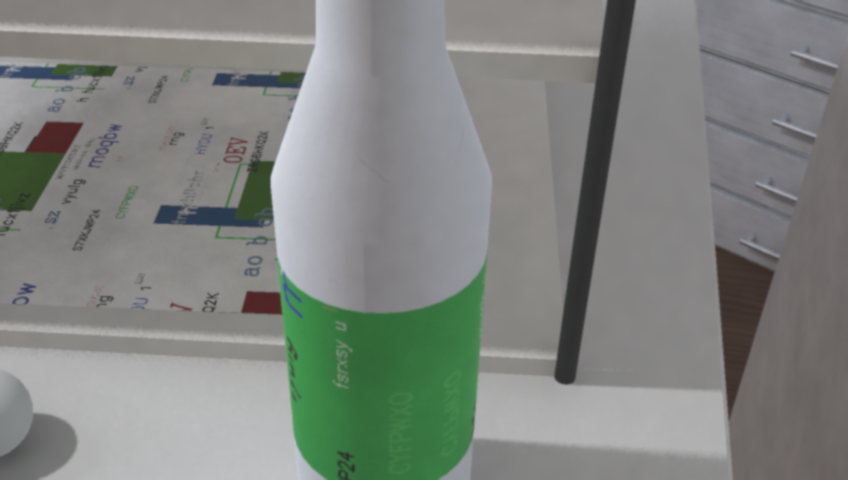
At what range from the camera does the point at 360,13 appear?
0.737 feet

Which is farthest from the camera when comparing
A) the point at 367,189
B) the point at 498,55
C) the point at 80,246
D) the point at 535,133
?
the point at 535,133

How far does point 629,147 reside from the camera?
541 mm

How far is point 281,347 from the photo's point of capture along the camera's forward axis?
1.317 feet

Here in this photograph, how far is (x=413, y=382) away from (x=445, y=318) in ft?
0.07

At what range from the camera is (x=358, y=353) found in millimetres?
270

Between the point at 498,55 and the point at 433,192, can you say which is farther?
the point at 498,55

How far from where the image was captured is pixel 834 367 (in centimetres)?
77.3

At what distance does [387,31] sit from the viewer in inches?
8.92

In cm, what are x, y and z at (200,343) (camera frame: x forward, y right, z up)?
(40.3, -9.1, -4.2)

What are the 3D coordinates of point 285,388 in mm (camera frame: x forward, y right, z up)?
(395, -55, -59)

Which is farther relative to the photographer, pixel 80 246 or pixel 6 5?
pixel 80 246

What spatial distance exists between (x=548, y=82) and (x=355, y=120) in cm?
37.8

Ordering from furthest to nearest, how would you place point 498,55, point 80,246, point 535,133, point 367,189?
point 535,133, point 80,246, point 498,55, point 367,189

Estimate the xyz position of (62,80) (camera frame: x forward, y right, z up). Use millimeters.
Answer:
(568, -207, 91)

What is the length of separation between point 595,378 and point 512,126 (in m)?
0.18

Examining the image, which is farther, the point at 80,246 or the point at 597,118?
the point at 80,246

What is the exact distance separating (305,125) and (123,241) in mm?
234

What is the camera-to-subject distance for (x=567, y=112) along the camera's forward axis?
57.0 centimetres

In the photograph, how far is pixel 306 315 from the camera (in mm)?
271

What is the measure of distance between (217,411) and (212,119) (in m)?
0.20

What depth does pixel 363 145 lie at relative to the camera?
0.24m

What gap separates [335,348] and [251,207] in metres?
0.22
